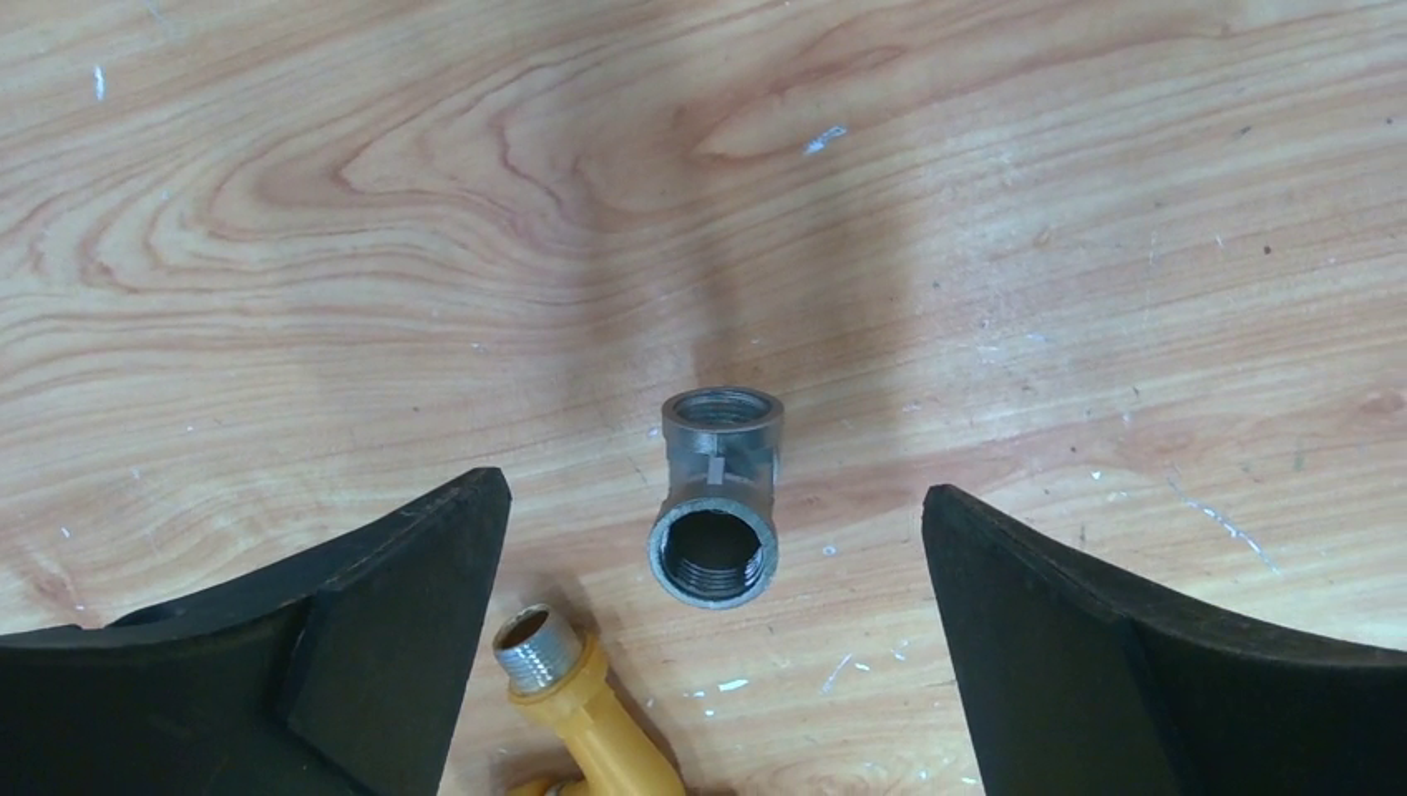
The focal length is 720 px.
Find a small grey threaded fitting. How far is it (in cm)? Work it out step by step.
Location: (535, 642)
Endpoints: (506, 671), (567, 625)
Size in pixels = √((567 - 506)² + (671 - 625)²) = 76 px
Physical size ≈ 1.9 cm
Depth = focal length · physical size / size in pixels = 720 · 1.9 / 76 = 18.0 cm
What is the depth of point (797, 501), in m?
0.19
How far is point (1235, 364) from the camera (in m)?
0.16
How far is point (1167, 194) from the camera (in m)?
0.15
